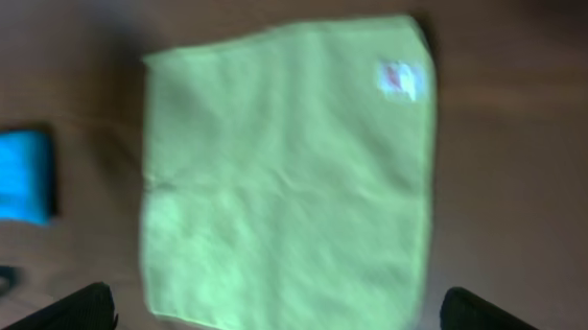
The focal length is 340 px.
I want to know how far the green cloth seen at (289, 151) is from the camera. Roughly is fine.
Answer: about 318 millimeters
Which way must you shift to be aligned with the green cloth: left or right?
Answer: right
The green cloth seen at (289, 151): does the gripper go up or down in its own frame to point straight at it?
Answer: down
